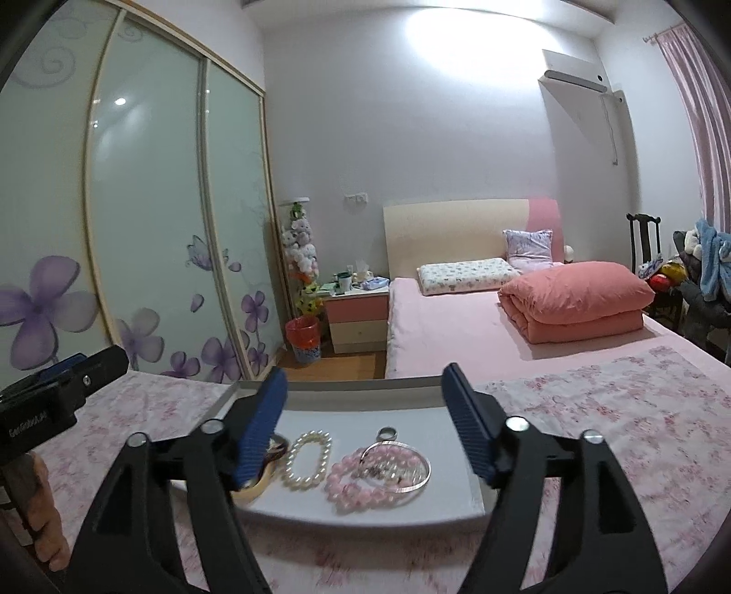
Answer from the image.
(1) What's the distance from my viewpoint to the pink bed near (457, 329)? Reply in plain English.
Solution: The distance from the camera to the pink bed near (457, 329) is 4.0 feet.
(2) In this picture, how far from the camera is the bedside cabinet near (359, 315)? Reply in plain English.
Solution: Judging by eye, the bedside cabinet near (359, 315) is 6.4 feet from the camera.
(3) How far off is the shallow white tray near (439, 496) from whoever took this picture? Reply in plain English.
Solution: Measured from the camera, the shallow white tray near (439, 496) is 0.7 feet away.
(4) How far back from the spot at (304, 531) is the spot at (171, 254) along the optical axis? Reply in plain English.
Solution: Subtracting the depth of the spot at (304, 531) from that of the spot at (171, 254) gives 3.0 feet.
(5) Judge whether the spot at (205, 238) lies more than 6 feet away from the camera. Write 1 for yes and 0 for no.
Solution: 0
